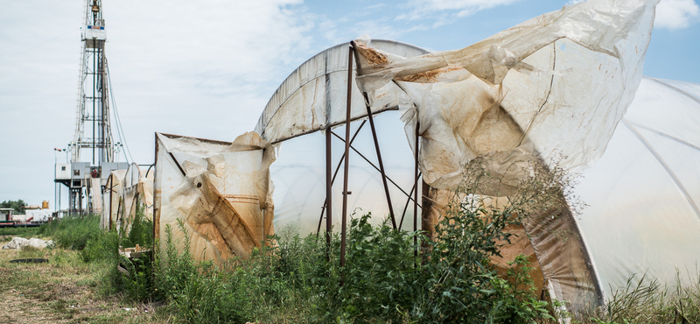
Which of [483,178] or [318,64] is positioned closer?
[483,178]

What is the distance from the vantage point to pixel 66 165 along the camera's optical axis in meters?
29.5

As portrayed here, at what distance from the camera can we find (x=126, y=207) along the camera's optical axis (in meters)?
13.2

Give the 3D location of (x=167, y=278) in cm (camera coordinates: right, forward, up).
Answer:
(-209, 495, -133)

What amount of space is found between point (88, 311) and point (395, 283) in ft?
15.0

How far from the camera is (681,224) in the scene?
158 inches

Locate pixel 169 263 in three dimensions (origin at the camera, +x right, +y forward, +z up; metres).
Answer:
(-2.23, 5.33, -1.25)

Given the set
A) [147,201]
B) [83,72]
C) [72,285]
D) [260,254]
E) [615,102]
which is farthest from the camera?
[83,72]

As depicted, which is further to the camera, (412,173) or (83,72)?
(83,72)

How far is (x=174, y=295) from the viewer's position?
476 centimetres

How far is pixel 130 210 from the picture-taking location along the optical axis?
1258cm

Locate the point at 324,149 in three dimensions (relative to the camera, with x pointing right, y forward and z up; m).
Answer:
(-0.47, 7.84, 0.23)

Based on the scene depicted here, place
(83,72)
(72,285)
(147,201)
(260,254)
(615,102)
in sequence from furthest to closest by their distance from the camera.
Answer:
(83,72), (147,201), (72,285), (260,254), (615,102)

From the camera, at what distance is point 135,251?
710 cm

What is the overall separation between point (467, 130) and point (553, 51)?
3.19ft

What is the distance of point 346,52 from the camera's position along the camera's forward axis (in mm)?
5723

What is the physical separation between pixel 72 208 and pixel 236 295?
100ft

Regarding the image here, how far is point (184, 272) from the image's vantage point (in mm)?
4980

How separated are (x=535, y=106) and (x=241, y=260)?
477cm

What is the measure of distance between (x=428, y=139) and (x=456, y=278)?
150 cm

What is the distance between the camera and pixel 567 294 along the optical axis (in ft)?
12.3

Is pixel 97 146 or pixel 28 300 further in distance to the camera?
pixel 97 146

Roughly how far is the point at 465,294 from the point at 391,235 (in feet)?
2.95
